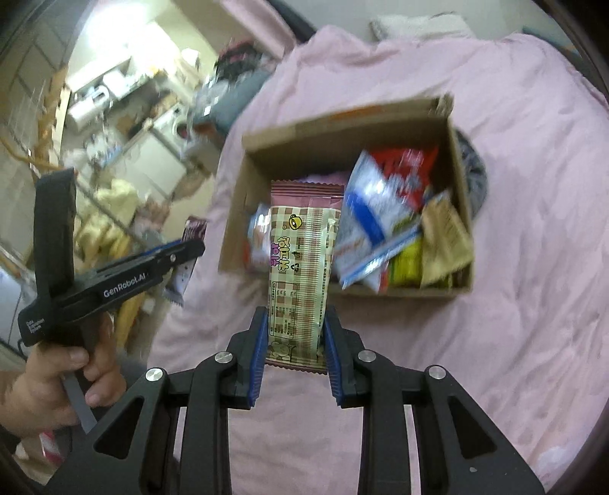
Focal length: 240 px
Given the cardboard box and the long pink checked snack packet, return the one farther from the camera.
The cardboard box
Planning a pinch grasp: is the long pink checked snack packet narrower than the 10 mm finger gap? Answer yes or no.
No
